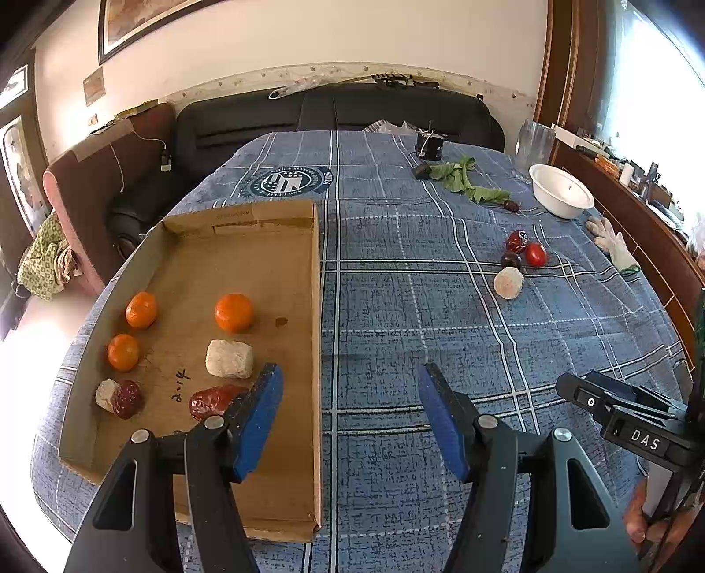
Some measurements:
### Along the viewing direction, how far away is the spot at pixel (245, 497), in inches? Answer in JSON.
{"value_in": 4.9}

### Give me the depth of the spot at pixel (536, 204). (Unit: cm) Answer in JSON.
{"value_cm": 39.2}

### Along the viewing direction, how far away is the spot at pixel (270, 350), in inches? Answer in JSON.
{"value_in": 7.8}

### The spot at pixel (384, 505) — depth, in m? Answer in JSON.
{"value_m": 0.128}

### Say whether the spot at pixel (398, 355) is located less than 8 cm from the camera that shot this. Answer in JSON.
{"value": false}

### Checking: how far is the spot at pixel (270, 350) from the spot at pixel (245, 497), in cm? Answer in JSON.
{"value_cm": 11.1}

